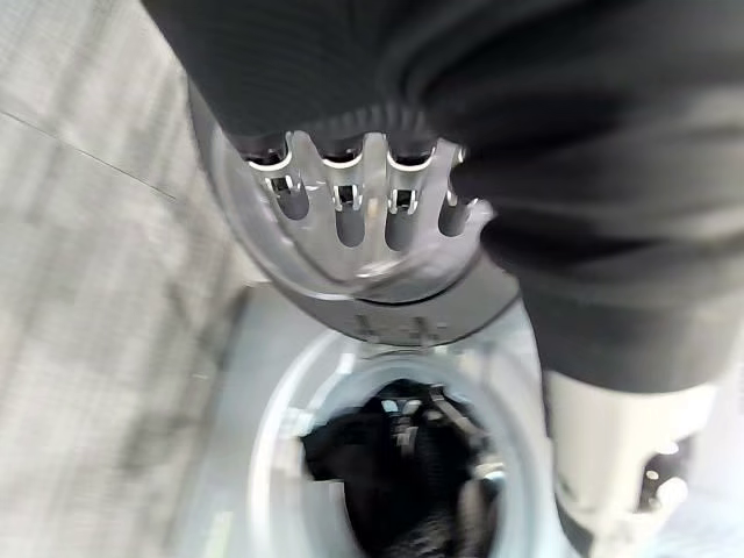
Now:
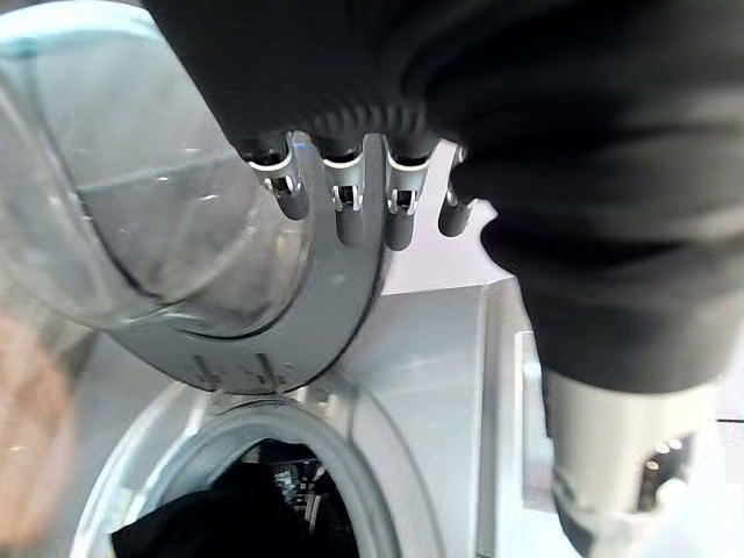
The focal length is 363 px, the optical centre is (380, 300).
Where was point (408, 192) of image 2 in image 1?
on the gripper
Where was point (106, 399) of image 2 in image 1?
[266, 342]
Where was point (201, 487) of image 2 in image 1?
[350, 412]
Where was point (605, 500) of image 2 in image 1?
on the gripper
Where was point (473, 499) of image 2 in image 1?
hidden
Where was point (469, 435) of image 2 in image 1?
hidden
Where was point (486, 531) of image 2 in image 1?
hidden
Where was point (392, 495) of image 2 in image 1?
[526, 427]
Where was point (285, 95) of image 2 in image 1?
on the gripper
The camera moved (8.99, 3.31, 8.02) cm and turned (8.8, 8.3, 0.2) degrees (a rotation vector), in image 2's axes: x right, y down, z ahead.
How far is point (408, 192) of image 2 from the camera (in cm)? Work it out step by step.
Match in image 1: it moves with the camera, so can't triangulate
Estimated depth ≈ 14.4 cm
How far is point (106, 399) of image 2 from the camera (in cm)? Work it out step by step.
Match in image 1: (266, 342)
Lens distortion: small
Without the rotation = (266, 342) rotated by (-8.8, -8.3, -0.2) degrees = (200, 405)
Disparity in x = 200 − 106 = 94 px
Pixels from centre = 200 − 380 = -180 px
Depth = (focal length × move right − pixels from centre × move ahead) ÷ disparity = (363 × 8.99 − (-180) × 8.02) ÷ 94 = (3263.37 − (-1443.6)) ÷ 94 = 4706.97 ÷ 94 = 50.1 cm
